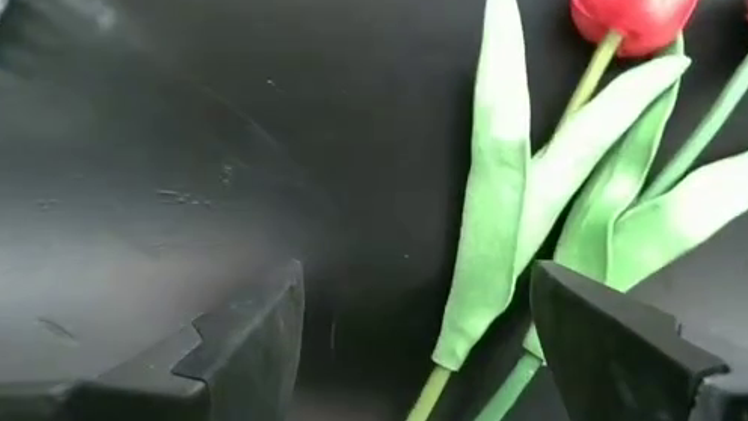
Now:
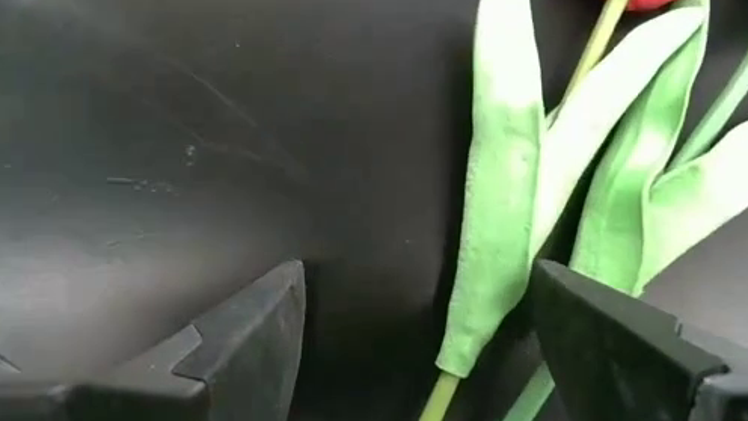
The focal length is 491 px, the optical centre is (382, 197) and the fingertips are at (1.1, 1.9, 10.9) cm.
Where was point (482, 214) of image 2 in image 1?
[476, 232]
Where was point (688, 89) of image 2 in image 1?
[657, 137]
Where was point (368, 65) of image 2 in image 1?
[381, 98]
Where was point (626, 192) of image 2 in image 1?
[595, 224]
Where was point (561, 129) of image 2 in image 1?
[544, 160]
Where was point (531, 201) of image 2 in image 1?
[517, 224]
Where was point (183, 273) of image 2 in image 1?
[216, 271]
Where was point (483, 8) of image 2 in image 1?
[483, 59]
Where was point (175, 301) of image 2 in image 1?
[210, 293]
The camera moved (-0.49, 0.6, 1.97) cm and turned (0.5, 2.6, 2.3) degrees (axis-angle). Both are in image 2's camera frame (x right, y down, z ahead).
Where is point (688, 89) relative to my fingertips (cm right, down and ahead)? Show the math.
In image 1: (657, 137)
Lens distortion: small
Corrected for the turn = (657, 137) rotated by (-0.5, -2.6, -2.3) degrees = (626, 132)
Disparity in x = 626 - 688 = -62 px
Pixels from centre = 626 - 382 = 244 px
Depth = (focal length · move right - pixels from centre · move ahead) / disparity = (491 · (-0.49) - 244 · 1.97) / (-62) = (-240.59 - 480.68) / (-62) = -721.27 / (-62) = 11.6 cm
Right of the camera = (x - centre x) · depth / focal length = (688 - 382) · 11.6 / 491 = 7.2 cm
Down from the camera = (y - centre y) · depth / focal length = (89 - 197) · 11.6 / 491 = -2.6 cm
From the fingertips = (right, down, depth) - fingertips = (7.2, -2.6, 11.6) - (1.1, 1.9, 10.9) = (6.1, -4.5, 0.7) cm
Would the fingertips close on that exact spot? no
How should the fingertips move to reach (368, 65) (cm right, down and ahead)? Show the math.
In image 1: (381, 98)
Lens distortion: small
Corrected for the turn = (381, 98) rotated by (-0.5, -2.6, -2.3) degrees = (355, 103)
Disparity in y = 103 - 65 = 38 px
Pixels from centre = 103 - 197 = -94 px
Depth = (focal length · move down - pixels from centre · move ahead) / disparity = (491 · 0.6 - (-94) · 1.97) / 38 = (294.6 - (-185.18)) / 38 = 479.78 / 38 = 12.6 cm
Right of the camera = (x - centre x) · depth / focal length = (368 - 382) · 12.6 / 491 = -0.4 cm
Down from the camera = (y - centre y) · depth / focal length = (65 - 197) · 12.6 / 491 = -3.4 cm
From the fingertips = (right, down, depth) - fingertips = (-0.4, -3.4, 12.6) - (1.1, 1.9, 10.9) = (-1.5, -5.3, 1.7) cm
Would the fingertips close on that exact spot? no
